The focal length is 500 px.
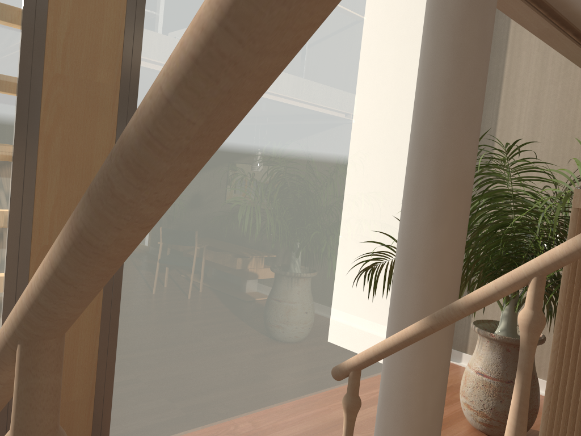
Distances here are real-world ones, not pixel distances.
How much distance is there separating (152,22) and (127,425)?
2.18m

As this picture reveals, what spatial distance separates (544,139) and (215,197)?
3.07 m

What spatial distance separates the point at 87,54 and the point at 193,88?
2495 millimetres

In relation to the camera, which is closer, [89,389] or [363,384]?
[89,389]

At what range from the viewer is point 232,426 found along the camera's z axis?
322cm

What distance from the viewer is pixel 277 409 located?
3.52m

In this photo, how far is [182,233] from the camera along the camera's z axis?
9.48 feet

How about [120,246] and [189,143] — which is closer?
[189,143]

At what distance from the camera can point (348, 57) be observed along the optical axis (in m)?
3.66

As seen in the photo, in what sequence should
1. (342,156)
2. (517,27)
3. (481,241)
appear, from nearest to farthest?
(481,241)
(342,156)
(517,27)

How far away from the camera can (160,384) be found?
2.91m

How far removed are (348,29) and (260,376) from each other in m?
2.52

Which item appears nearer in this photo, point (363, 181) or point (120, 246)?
point (120, 246)

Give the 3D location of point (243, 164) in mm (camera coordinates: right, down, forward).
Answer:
(-294, -333, 3125)

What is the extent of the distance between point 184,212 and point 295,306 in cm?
117

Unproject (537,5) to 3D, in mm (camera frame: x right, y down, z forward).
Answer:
(1085, -933, 2215)

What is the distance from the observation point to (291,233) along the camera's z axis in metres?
3.48

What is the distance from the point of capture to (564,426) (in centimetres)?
129

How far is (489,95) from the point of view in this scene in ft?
15.7

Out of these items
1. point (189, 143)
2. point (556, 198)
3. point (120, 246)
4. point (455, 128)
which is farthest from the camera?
point (556, 198)

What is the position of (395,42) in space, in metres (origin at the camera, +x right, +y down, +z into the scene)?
(0.83, -1.39, 4.01)

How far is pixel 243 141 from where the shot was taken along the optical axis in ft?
10.2

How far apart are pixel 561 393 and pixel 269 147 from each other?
2.31 metres
